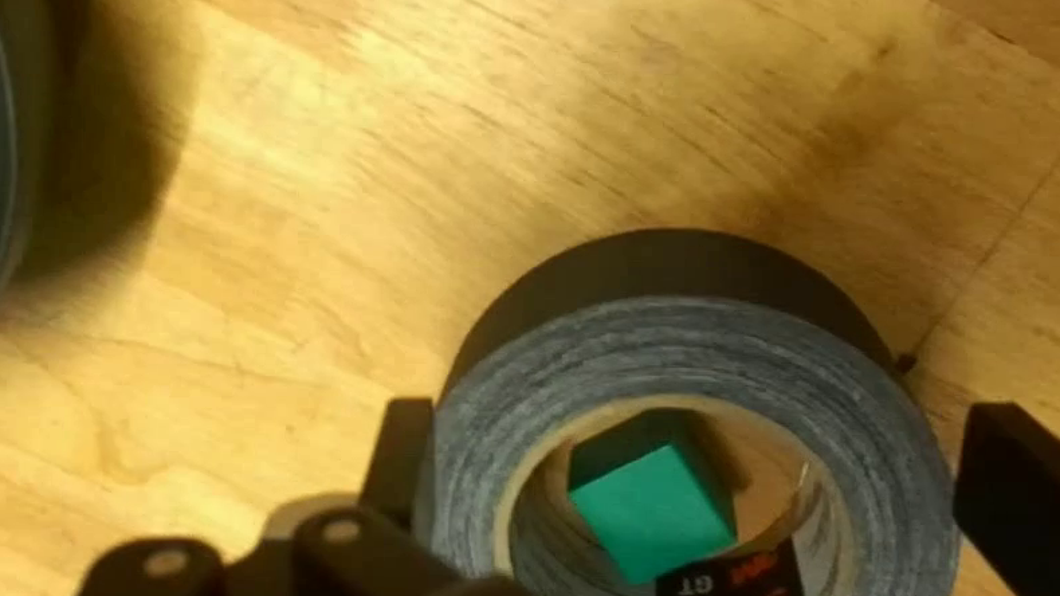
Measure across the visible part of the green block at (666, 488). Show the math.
True span ≈ 3.6 cm
Edge pixels: (590, 526), (713, 466)
Span in pixels = √((713 − 590)² + (526 − 466)²) = 137 px
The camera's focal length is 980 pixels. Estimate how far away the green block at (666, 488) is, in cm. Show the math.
Depth = focal length × true span ÷ span in pixels = 980 × 3.6 ÷ 137 = 25.8 cm
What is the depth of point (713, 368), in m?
0.212
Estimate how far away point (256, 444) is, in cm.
29.2
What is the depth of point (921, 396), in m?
0.260
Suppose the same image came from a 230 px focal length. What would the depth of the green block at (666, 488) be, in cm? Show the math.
Depth = focal length × true span ÷ span in pixels = 230 × 3.6 ÷ 137 = 6.0 cm
